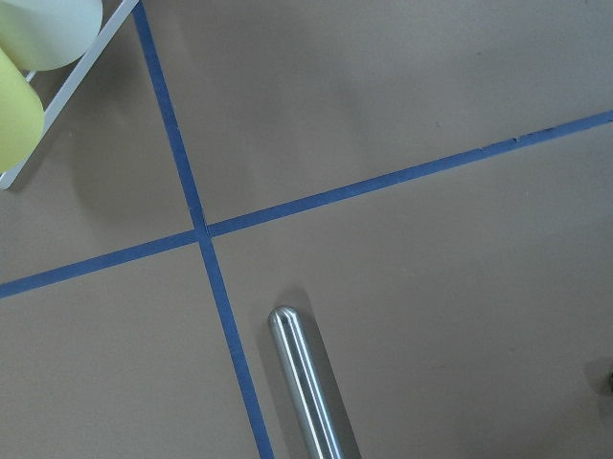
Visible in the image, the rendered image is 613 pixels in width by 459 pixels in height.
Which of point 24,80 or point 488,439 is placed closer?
point 24,80

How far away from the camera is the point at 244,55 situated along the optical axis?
353mm

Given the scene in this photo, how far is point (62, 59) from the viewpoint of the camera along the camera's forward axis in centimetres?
26.0

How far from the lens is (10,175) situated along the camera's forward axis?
323 mm

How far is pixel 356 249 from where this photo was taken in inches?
13.72

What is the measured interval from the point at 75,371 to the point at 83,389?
0.015 meters

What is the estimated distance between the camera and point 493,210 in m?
0.361

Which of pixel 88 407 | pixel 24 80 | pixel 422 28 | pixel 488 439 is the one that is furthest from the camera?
pixel 422 28

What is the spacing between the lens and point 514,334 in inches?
13.92

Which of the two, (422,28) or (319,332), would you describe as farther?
(422,28)

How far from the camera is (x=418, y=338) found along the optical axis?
1.137ft

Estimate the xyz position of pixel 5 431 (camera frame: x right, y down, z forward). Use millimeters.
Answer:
(-214, 142, 314)

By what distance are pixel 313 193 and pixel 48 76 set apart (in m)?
0.217

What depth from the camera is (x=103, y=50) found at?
0.343 m

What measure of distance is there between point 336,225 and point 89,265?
7.37 inches

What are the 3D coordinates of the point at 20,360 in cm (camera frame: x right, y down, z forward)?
(-20.6, 9.2, 31.9)

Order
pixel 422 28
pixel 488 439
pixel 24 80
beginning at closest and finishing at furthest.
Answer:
pixel 24 80 → pixel 488 439 → pixel 422 28

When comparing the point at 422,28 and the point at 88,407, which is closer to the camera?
the point at 88,407

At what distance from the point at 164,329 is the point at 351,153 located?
196 millimetres

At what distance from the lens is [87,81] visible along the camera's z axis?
0.340 meters

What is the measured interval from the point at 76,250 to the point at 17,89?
13.1cm

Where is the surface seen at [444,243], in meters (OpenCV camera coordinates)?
(0.110, 0.009, 0.355)

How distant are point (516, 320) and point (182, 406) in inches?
10.48
